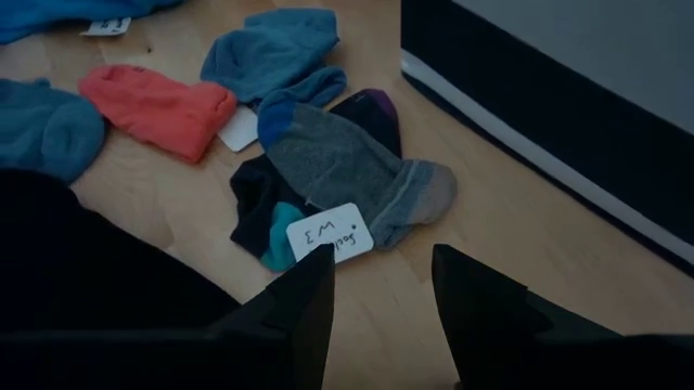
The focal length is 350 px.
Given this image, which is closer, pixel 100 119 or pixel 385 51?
pixel 100 119

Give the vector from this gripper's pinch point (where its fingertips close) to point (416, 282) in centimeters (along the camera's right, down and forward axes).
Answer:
(3.4, 3.9, 12.8)

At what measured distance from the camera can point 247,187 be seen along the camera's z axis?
0.251 m

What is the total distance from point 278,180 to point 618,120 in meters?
0.217

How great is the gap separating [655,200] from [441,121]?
0.514 ft

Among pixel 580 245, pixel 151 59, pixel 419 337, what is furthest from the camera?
pixel 151 59

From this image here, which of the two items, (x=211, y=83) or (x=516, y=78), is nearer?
(x=516, y=78)

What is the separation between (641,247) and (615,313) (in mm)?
59

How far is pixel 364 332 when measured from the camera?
22.0 centimetres

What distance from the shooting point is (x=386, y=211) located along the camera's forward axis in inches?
9.40

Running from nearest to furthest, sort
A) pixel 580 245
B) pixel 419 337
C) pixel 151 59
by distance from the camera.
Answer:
pixel 419 337 → pixel 580 245 → pixel 151 59

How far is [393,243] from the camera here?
23.9 centimetres

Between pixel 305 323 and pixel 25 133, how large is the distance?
1.017ft

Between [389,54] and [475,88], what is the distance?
0.351 feet

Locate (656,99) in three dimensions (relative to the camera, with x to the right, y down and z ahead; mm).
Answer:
(159, -50, 183)

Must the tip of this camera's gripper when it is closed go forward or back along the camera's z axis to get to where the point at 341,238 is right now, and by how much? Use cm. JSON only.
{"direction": "forward", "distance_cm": 12.4}

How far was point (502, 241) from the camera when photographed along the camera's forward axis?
25.4 cm

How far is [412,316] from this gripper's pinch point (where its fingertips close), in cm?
13.4

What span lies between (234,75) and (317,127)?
0.098 meters

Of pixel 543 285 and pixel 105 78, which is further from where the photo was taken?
pixel 105 78

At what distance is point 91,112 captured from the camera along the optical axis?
0.895ft

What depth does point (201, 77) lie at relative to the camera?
0.310m

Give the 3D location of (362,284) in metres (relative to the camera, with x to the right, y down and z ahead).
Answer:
(0.008, 0.059, 0.235)

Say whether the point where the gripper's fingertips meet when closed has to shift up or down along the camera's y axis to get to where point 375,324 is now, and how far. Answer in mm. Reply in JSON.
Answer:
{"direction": "down", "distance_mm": 63}

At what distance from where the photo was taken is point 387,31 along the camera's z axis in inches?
14.10

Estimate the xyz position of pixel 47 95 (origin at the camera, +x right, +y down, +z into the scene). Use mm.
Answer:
(-237, -78, 273)

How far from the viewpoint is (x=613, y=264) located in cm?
24.9
